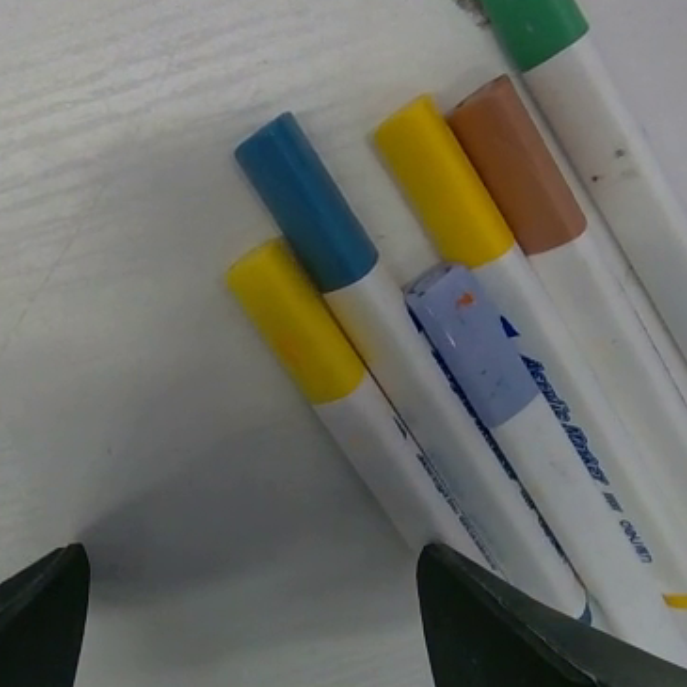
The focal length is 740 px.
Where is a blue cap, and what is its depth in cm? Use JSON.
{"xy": [277, 159], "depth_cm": 12.7}
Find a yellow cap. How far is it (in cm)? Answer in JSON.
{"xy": [270, 285], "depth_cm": 13.3}
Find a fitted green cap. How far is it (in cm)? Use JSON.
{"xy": [533, 12], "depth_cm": 12.4}
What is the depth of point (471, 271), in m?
0.137
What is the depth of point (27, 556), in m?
0.152
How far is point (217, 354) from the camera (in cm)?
14.4
